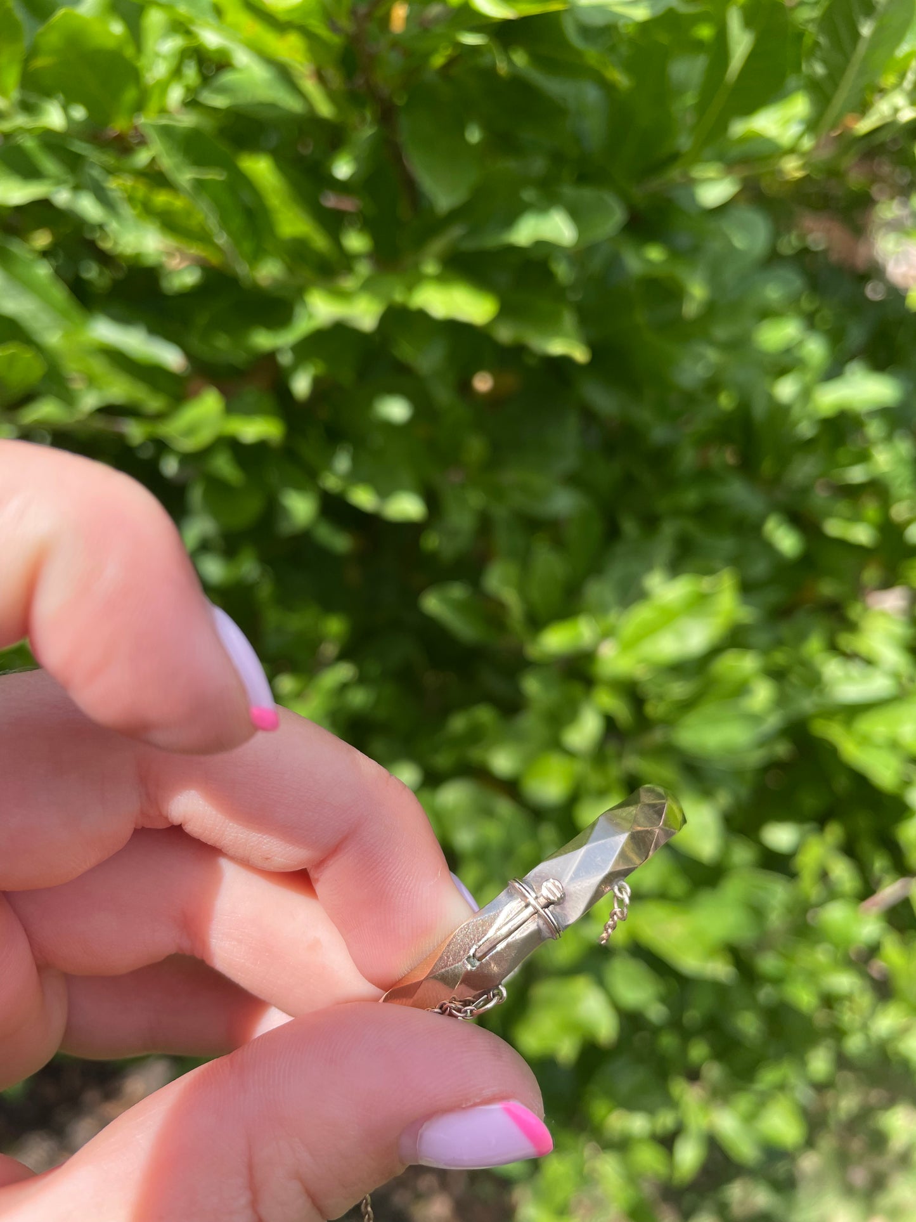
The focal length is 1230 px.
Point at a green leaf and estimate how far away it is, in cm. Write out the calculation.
Position in the image: (213, 188)
Opposite edges: (161, 118), (260, 252)
Apparent span = √((260 - 161)² + (252 - 118)²) = 167 px
Actual span ≈ 5.0 cm
Depth = focal length × actual span / apparent span = 1230 × 5.0 / 167 = 36.8 cm
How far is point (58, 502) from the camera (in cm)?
28.1
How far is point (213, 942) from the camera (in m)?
0.407
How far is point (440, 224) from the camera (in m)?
0.406
